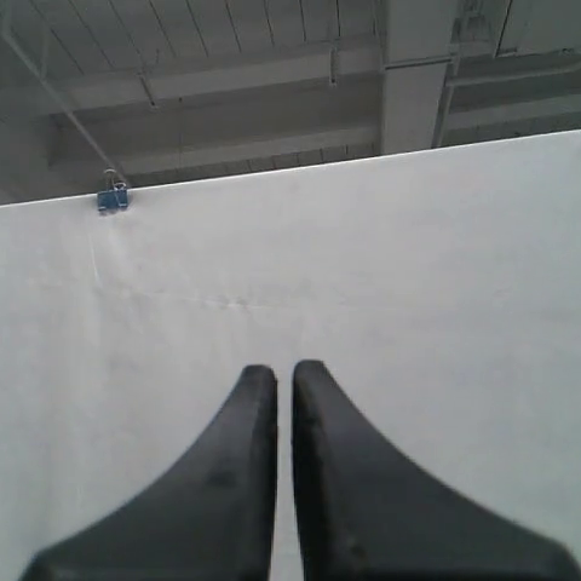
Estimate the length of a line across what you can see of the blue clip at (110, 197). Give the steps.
Real size ~ 4.9 cm
Endpoints: (97, 199), (127, 196)
Size in the image = sqrt((127 - 97)**2 + (199 - 196)**2) = 30 px
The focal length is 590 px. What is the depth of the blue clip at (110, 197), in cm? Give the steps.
Distance = focal length * real size / size in the image = 590 * 4.9 / 30 = 96.4 cm
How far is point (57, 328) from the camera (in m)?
0.935
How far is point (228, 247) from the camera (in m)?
0.923
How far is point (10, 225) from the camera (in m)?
0.987
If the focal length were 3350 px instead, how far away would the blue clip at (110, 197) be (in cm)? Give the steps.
Distance = focal length * real size / size in the image = 3350 * 4.9 / 30 = 547.2 cm
